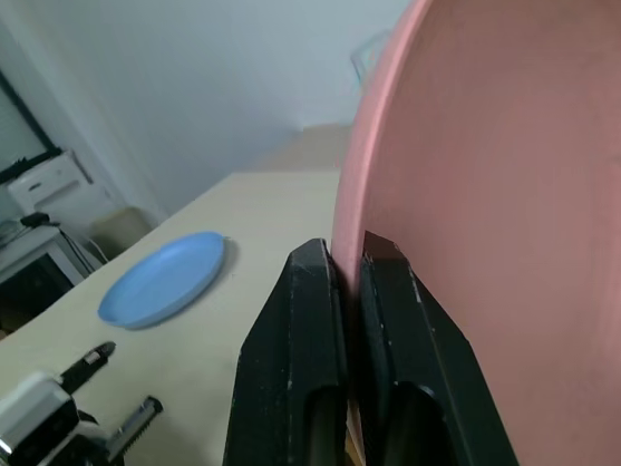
Input: The spot at (350, 289) — depth?
Output: 3.1in
Input: Which of these two is further from the camera: the spot at (233, 241), the spot at (592, 414)?
Output: The spot at (233, 241)
Input: Compared with the spot at (453, 187), is the spot at (585, 42) closer to the camera?
Output: No
Input: depth of the spot at (534, 238)
Output: 5.9in
Input: Is the spot at (76, 460) in excess of 20in from the lens?
Output: No
Input: Estimate the true distance between the spot at (453, 187) and the spot at (585, 42).
Output: 3.1in
